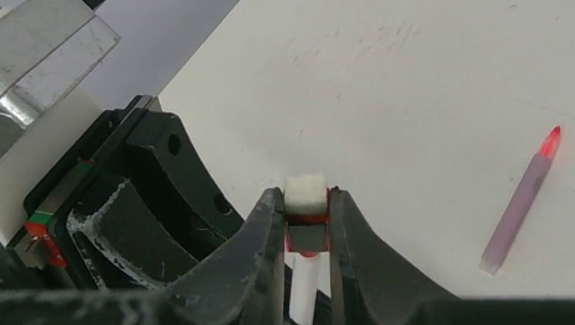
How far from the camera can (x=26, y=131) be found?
0.13 metres

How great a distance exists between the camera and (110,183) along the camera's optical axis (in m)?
0.17

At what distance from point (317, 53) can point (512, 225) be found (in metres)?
0.27

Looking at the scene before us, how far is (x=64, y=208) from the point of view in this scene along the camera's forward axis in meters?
0.17

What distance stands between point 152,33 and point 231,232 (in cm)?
56.2

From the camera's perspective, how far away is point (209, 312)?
7.1cm

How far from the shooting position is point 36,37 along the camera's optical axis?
0.14 meters

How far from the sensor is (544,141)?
0.33 m

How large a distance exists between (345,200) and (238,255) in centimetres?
4.2

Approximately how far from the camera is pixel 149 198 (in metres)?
0.20

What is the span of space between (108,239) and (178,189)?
1.39 inches

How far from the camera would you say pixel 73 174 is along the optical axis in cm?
17.5

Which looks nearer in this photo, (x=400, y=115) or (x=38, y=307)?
(x=38, y=307)

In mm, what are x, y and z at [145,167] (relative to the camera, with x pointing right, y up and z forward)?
(-49, -1, 189)

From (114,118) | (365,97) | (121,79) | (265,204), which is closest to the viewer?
(265,204)

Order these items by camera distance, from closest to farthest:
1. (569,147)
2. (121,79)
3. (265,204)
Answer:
(265,204)
(569,147)
(121,79)

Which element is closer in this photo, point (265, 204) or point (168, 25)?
point (265, 204)

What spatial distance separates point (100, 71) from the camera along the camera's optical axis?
0.69 metres

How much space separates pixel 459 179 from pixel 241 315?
317 millimetres

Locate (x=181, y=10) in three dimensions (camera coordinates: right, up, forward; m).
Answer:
(-0.143, 0.206, 0.720)

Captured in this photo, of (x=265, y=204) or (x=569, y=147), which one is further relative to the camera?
(x=569, y=147)

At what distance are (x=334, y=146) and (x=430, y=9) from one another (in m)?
0.15

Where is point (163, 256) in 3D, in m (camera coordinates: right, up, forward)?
(-0.041, -0.031, 0.181)
